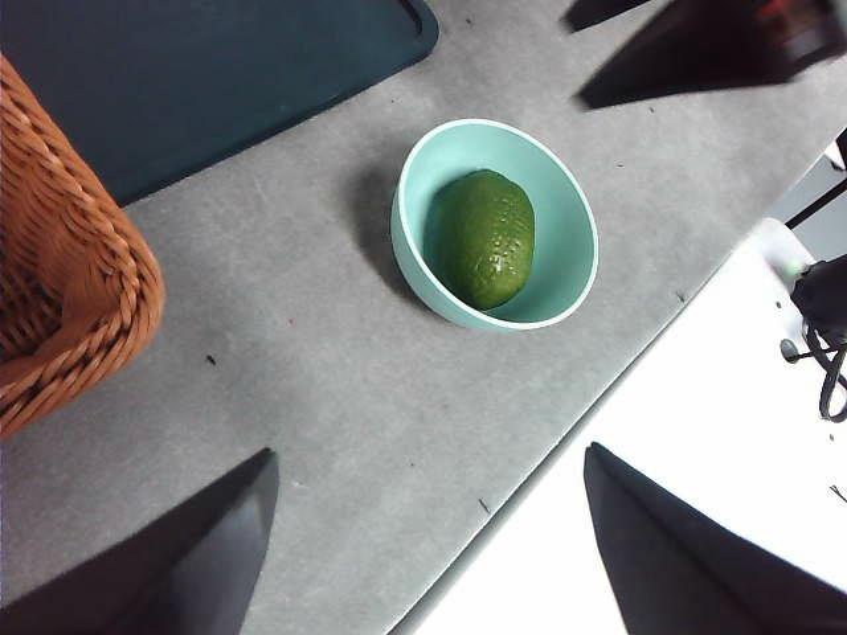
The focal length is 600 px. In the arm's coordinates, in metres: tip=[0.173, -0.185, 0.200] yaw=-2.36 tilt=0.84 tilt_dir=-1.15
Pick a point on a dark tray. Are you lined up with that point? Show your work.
Dark tray: at (160, 86)
Going straight down, the gripper lands at: (293, 530)
Offset right in the image ≈ -0.090 m
Offset up in the image ≈ 0.212 m
Image right, in the arm's axes = (cos(yaw), sin(yaw)) = (cos(-2.36), sin(-2.36)) = (-0.710, -0.704)
Image up, in the arm's axes = (-sin(yaw), cos(yaw)) = (0.704, -0.710)
Move = offset right × image right + offset up × image up = -0.090 × (-0.710, -0.704) + 0.212 × (0.704, -0.710) = (0.213, -0.087) m
Target = tip + move = (0.173, -0.185) + (0.213, -0.087) = (0.386, -0.272) m
Distance to move = √(0.213² + (-0.087)²) = 0.230 m
Lined up (within 0.02 m)? 0.230 ≥ 0.02, so no
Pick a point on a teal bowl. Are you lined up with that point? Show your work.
Teal bowl: at (463, 146)
Going straight down, the gripper lands at: (293, 530)
Offset right in the image ≈ 0.071 m
Offset up in the image ≈ 0.205 m
Image right, in the arm's axes = (cos(yaw), sin(yaw)) = (cos(-2.36), sin(-2.36)) = (-0.710, -0.704)
Image up, in the arm's axes = (-sin(yaw), cos(yaw)) = (0.704, -0.710)
Move = offset right × image right + offset up × image up = 0.071 × (-0.710, -0.704) + 0.205 × (0.704, -0.710) = (0.094, -0.196) m
Target = tip + move = (0.173, -0.185) + (0.094, -0.196) = (0.267, -0.381) m
Distance to move = √(0.094² + (-0.196)²) = 0.217 m
Lined up (within 0.02 m)? 0.217 ≥ 0.02, so no
